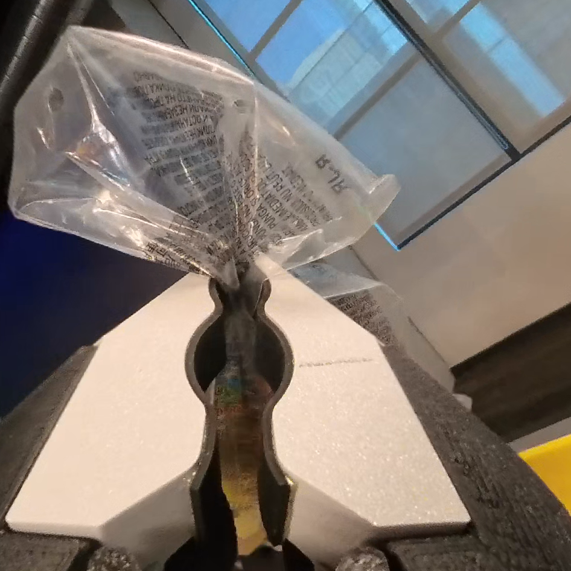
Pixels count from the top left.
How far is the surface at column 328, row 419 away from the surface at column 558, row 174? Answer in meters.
Around 2.63m.
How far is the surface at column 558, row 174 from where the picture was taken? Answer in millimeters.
Around 2363mm.
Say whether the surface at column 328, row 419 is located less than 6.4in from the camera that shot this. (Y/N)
Y.
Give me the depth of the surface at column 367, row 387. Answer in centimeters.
Around 9cm.
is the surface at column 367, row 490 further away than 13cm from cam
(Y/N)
N.
